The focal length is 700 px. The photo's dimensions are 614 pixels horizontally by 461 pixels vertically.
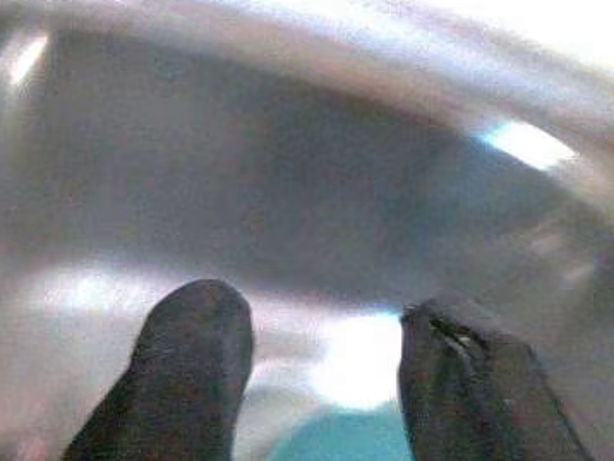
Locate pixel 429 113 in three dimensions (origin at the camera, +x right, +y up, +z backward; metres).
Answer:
(0.061, 0.058, -0.354)

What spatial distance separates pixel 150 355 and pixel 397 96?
11.35 inches

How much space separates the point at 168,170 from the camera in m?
0.332

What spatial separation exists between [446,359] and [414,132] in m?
0.285

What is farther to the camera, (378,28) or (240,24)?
(378,28)

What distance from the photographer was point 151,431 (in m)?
0.066

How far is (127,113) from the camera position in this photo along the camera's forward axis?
30.7 centimetres

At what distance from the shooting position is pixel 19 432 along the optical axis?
277 millimetres

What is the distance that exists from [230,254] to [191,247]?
0.023 metres

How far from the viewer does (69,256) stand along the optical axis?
32.7cm

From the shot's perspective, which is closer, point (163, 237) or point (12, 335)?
point (12, 335)

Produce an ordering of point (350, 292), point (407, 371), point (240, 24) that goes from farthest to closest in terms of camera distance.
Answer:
point (350, 292)
point (240, 24)
point (407, 371)

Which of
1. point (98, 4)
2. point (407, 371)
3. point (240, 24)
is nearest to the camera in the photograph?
point (407, 371)

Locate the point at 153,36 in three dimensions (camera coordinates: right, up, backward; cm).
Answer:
(-6.6, 8.3, -29.5)

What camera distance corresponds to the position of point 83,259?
1.088 feet

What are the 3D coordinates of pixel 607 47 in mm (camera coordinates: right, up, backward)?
(196, 120, -467)

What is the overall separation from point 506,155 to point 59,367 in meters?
0.246

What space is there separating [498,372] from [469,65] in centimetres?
34.5

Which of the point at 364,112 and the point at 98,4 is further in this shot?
the point at 364,112

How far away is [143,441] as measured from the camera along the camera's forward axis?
0.064 metres

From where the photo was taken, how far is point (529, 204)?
0.372 m

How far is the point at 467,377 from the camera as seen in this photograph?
77 mm

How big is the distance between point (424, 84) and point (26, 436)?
249 millimetres
